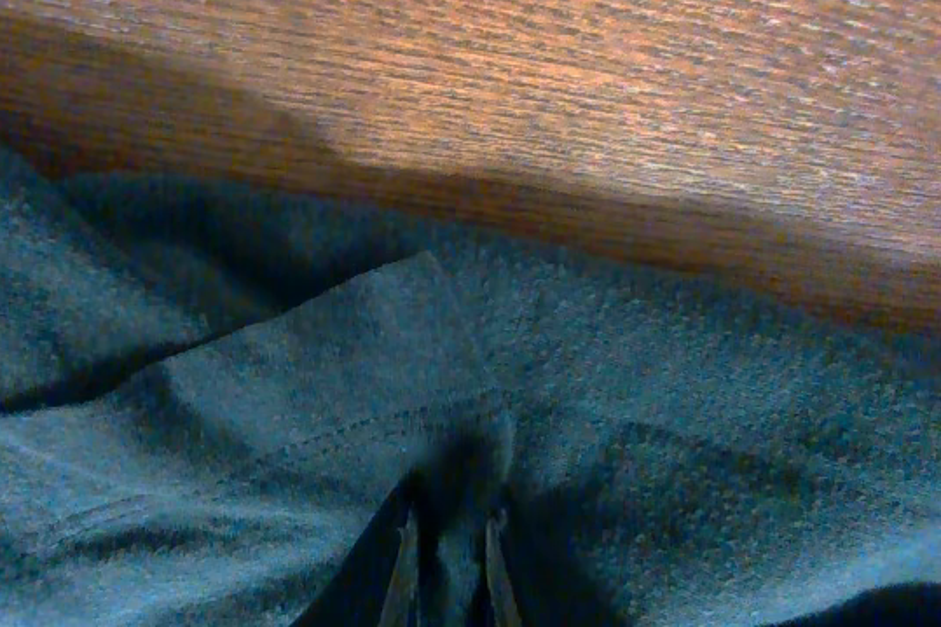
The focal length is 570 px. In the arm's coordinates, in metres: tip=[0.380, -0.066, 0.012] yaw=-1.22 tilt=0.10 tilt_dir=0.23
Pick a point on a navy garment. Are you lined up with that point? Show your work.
Navy garment: pixel (201, 350)
Spot straight below the gripper: (451, 513)
Offset right in the image ≈ -0.040 m
Offset up in the image ≈ 0.027 m
Image right, in the arm's axes = (cos(yaw), sin(yaw)) = (cos(-1.22), sin(-1.22)) = (0.344, -0.939)
Image up, in the arm's axes = (-sin(yaw), cos(yaw)) = (0.939, 0.344)
Move = offset right × image right + offset up × image up = -0.040 × (0.344, -0.939) + 0.027 × (0.939, 0.344) = (0.012, 0.047) m
Target = tip + move = (0.380, -0.066) + (0.012, 0.047) = (0.392, -0.019) m
Distance to move = √(0.012² + 0.047²) = 0.049 m
Lined up (within 0.02 m)? 0.049 ≥ 0.02, so no
